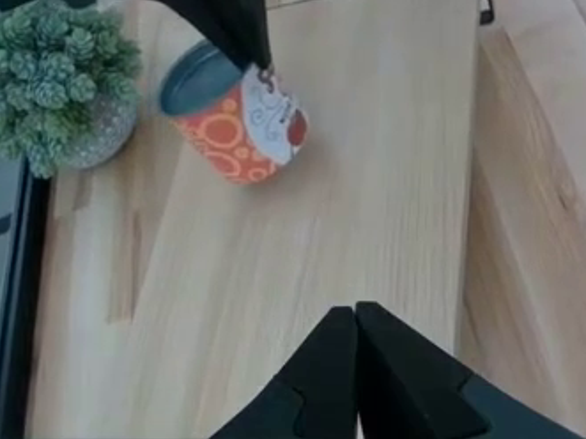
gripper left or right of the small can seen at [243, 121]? right
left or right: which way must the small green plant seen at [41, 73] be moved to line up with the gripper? right
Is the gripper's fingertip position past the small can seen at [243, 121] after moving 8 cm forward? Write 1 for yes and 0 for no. 0
